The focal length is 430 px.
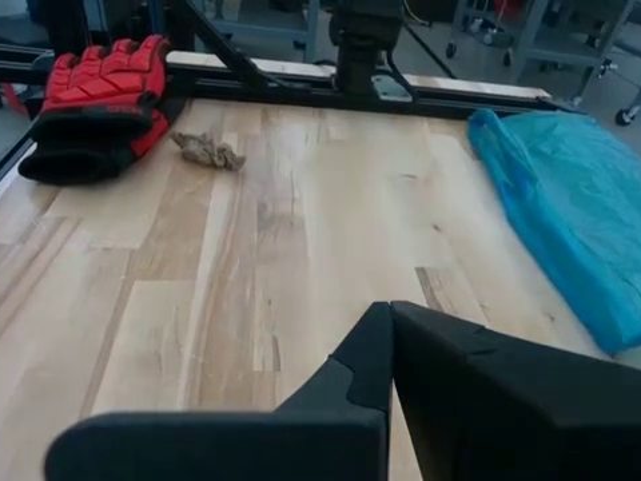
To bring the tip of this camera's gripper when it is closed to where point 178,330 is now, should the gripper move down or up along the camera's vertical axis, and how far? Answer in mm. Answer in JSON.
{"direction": "down", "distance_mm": 42}

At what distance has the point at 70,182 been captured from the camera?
406 mm

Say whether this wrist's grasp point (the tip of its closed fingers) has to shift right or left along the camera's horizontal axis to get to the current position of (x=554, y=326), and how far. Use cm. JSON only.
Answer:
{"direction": "right", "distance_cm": 17.3}

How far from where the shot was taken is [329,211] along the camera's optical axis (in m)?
0.43

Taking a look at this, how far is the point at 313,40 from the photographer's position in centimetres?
260.1

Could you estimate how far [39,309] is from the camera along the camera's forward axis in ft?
0.98

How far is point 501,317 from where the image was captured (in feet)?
1.12

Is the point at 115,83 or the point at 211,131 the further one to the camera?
the point at 211,131

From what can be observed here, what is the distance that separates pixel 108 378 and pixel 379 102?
1.631 feet

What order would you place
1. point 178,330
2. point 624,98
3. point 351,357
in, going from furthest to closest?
point 624,98
point 178,330
point 351,357

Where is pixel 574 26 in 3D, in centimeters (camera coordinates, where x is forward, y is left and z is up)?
(315.1, -193.0, 162.6)

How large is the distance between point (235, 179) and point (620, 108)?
372.2 centimetres

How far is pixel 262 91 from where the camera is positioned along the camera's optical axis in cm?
60.0

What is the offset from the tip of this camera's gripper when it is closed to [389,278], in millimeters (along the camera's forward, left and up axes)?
(254, -41, -13)

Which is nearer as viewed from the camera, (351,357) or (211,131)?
(351,357)

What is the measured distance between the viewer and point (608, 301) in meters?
0.32

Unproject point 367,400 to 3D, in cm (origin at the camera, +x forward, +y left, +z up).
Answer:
(6.1, -0.7, -2.3)

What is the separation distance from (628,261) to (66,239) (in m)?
0.47

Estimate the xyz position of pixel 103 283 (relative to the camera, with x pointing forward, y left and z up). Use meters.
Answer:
(0.323, 0.157, -0.032)

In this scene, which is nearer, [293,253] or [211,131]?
[293,253]

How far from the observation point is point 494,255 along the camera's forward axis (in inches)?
15.72

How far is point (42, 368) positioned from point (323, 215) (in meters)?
0.25

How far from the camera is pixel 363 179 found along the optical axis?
479 millimetres

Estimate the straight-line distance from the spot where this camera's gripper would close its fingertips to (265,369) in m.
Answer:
0.19

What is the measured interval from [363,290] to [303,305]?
52 millimetres

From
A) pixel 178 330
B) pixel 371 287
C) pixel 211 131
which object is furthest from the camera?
pixel 211 131

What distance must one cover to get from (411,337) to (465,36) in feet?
15.21
